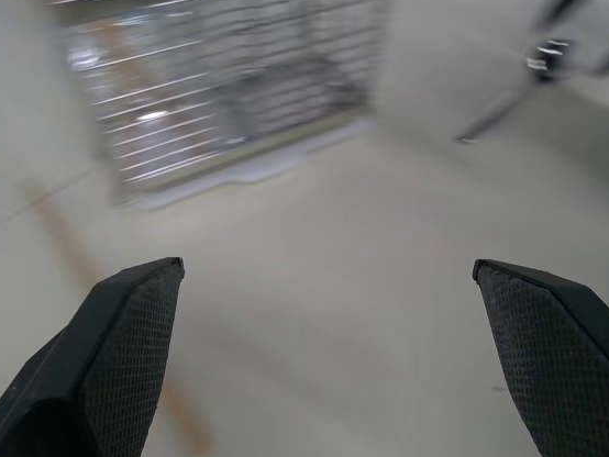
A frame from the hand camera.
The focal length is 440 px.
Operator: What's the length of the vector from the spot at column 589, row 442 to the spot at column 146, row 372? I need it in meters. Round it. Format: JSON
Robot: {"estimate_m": 0.07}
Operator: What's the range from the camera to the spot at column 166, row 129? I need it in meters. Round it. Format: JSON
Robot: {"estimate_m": 0.28}
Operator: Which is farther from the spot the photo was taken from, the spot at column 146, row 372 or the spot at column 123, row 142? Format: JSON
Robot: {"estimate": "spot at column 123, row 142"}
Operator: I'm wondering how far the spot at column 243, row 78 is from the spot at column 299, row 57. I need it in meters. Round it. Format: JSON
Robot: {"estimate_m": 0.07}
